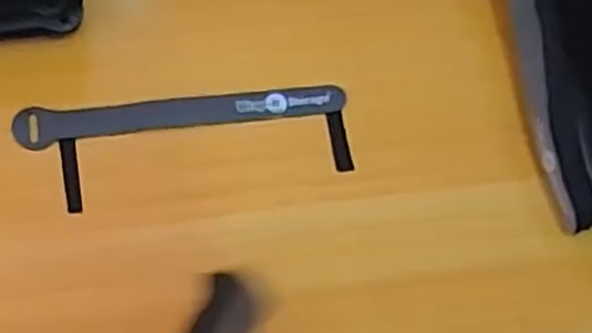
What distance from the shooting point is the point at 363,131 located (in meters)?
0.48

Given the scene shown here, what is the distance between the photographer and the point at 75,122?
45.0 cm

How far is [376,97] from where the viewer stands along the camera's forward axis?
486 mm

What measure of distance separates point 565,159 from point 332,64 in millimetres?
144

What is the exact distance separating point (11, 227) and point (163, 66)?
0.452 feet

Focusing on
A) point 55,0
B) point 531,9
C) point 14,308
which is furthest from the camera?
point 531,9

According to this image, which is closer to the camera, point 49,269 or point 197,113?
point 49,269

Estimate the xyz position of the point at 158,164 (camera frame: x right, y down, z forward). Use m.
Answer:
(-0.082, -0.002, 0.449)

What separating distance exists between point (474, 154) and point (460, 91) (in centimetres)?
4.3

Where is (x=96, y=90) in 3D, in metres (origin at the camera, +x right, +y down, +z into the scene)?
(-0.122, -0.048, 0.458)

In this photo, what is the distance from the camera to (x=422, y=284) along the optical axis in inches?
17.27

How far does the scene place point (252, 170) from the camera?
1.488 feet

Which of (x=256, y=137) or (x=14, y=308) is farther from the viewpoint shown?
(x=256, y=137)

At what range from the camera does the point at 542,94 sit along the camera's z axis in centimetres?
48.0

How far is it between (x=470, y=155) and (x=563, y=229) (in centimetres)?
6.6

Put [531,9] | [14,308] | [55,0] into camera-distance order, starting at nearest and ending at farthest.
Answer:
[14,308] → [55,0] → [531,9]

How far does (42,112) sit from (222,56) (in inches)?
4.63

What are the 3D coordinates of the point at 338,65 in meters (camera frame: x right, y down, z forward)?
(0.024, -0.062, 0.492)

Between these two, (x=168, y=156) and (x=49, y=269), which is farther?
(x=168, y=156)

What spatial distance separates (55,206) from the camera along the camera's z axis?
1.396 feet

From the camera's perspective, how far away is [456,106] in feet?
1.62

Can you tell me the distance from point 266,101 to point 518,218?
16.1cm

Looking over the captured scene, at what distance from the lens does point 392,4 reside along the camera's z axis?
51.2 centimetres
